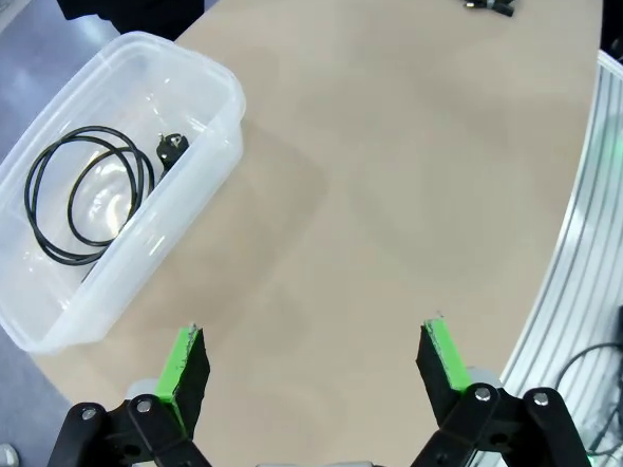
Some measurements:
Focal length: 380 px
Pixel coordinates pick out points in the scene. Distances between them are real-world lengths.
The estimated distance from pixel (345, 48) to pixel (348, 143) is 158 millimetres.
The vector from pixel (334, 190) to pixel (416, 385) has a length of 225 millimetres.
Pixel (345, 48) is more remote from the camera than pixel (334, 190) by 67 millimetres.
